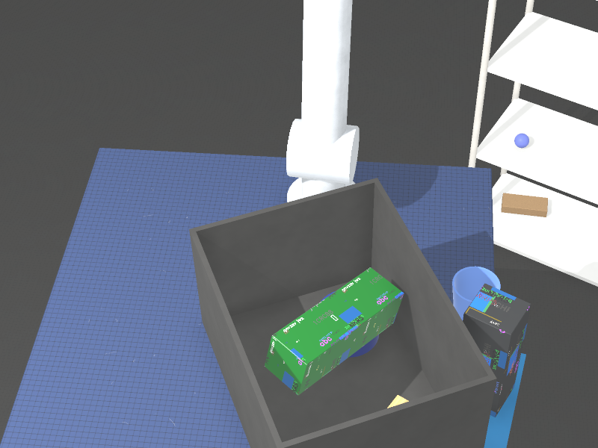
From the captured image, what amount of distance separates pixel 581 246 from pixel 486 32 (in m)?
0.78

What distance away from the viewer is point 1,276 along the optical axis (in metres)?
3.09

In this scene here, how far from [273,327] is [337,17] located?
1.639 feet

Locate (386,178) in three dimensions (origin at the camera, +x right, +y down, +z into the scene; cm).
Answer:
(15.9, -8.4, 198.5)

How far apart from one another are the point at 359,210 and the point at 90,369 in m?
0.49

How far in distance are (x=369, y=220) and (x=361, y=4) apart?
2368 millimetres

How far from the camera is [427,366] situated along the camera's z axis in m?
1.66

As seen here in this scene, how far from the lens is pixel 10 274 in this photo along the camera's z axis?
10.156 ft

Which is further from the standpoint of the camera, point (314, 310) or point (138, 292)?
point (138, 292)

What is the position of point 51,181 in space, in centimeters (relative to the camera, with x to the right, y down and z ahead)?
(-76.3, -13.2, 335.4)

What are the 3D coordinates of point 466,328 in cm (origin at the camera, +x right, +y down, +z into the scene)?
(22.5, 14.0, 146.8)

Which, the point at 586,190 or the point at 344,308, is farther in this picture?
the point at 586,190

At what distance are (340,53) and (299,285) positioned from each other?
38.0 centimetres

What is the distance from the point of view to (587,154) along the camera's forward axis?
9.613ft

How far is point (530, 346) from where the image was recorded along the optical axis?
287.8cm

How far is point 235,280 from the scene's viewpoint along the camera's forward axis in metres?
1.71

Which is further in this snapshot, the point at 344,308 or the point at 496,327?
the point at 344,308

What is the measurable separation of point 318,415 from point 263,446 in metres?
0.19

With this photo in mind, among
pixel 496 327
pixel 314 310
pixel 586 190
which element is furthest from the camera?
pixel 586 190

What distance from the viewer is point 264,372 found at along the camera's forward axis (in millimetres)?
1689

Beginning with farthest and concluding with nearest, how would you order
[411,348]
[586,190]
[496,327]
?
[586,190]
[411,348]
[496,327]

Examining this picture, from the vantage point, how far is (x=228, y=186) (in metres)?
1.98

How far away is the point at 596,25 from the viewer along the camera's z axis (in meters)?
3.83
